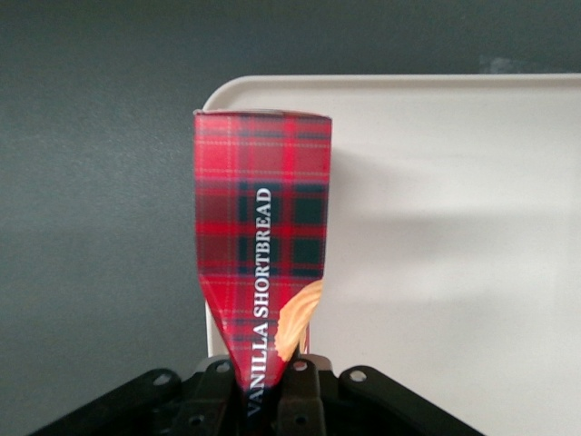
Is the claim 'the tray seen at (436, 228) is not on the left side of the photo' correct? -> yes
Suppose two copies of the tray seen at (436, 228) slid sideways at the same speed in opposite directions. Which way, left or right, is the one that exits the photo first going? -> right
